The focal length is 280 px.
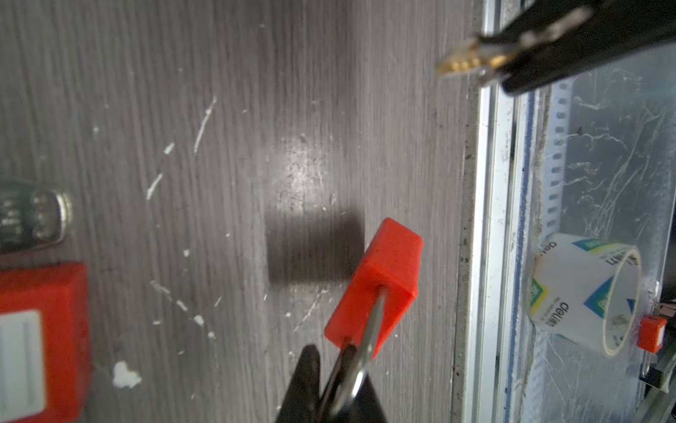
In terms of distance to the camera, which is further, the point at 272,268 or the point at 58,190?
the point at 272,268

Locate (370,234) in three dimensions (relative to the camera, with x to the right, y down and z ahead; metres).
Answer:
(0.018, 0.011, 0.155)

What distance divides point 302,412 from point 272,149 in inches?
3.46

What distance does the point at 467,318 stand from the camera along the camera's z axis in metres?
0.22

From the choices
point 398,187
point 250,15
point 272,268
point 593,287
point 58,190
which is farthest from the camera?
point 593,287

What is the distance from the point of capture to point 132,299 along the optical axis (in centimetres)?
10.0

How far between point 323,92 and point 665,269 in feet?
2.49

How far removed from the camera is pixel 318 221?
136mm

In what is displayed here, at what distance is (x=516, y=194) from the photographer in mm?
227

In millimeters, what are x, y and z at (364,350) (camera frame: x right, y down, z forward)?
(7, 34, 78)

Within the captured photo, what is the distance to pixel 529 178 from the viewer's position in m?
0.23

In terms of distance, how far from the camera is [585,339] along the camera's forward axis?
0.23 meters

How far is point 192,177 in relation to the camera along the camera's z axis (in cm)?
10.4

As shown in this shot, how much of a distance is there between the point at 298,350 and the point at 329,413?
3.01 inches

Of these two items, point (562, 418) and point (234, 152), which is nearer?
point (234, 152)

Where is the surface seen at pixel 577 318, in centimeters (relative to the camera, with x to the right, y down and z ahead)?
(18.1, 7.6, 22.5)

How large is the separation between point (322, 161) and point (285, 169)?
0.02 meters

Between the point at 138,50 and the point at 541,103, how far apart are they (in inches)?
10.38

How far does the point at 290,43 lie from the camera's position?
0.381 feet

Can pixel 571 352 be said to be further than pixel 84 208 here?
Yes

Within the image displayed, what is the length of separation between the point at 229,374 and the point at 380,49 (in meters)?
0.16

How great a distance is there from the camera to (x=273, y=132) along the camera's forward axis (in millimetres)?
118

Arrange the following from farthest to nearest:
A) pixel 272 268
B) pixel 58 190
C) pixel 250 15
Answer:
pixel 272 268, pixel 250 15, pixel 58 190
